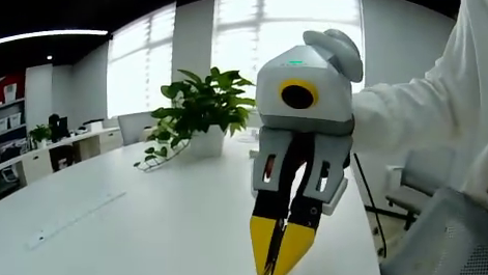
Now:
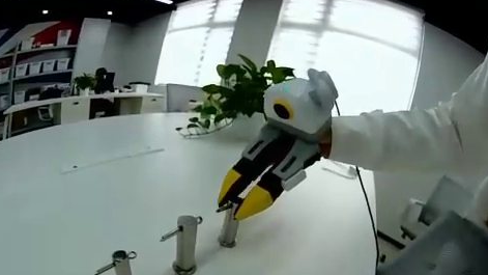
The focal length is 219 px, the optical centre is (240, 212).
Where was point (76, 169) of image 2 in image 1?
[43, 240]
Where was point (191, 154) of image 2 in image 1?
[157, 187]
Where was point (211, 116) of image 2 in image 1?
[168, 141]
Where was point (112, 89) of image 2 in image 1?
[68, 134]
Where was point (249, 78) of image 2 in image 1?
[195, 92]
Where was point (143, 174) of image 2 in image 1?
[110, 229]
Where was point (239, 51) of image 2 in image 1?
[179, 66]
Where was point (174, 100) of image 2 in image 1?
[129, 131]
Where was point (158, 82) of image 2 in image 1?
[111, 115]
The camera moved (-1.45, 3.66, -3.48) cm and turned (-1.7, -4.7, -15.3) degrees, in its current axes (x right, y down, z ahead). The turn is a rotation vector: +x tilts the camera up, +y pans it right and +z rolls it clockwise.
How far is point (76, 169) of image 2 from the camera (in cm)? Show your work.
Same point in image 1: (43, 240)
Lens distortion: too large to triangulate
Estimated depth: about 36.6 cm
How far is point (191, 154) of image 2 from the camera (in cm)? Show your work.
Same point in image 1: (157, 187)
Lens distortion: too large to triangulate
Estimated depth: about 57.6 cm
